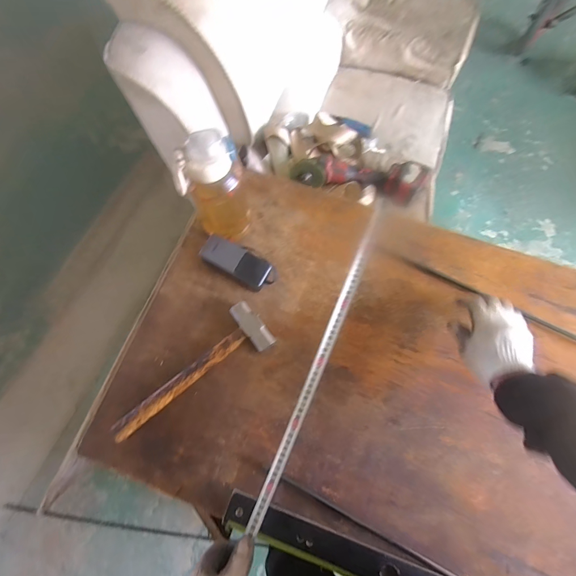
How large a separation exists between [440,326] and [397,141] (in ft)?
2.928

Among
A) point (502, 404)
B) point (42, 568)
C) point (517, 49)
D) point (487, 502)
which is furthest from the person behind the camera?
point (517, 49)

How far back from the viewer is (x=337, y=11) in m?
1.284

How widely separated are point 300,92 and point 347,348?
1010 mm

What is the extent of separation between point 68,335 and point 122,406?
1067 mm

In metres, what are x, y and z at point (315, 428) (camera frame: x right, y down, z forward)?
(0.048, 0.246, 0.554)

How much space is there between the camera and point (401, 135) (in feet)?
4.097

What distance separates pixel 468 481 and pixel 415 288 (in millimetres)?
343

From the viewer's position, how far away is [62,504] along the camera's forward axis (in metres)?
1.146

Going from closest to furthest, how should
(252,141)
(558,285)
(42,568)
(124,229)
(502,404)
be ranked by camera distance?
1. (502,404)
2. (558,285)
3. (252,141)
4. (42,568)
5. (124,229)

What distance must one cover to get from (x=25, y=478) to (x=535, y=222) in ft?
7.960

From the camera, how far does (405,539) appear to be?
1.660ft

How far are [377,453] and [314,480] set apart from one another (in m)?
0.117

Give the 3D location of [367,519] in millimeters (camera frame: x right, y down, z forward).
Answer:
(128, 376, 512)

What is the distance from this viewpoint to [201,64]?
31.01 inches

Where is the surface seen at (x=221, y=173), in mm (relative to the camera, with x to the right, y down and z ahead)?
(-97, -168, 465)

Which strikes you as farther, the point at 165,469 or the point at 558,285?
the point at 558,285

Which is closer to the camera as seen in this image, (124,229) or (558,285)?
(558,285)

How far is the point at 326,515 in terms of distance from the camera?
0.511 metres

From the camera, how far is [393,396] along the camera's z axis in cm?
56.6

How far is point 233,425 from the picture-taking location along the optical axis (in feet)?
1.812

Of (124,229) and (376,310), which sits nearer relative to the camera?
(376,310)

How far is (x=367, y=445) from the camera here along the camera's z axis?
0.546 meters
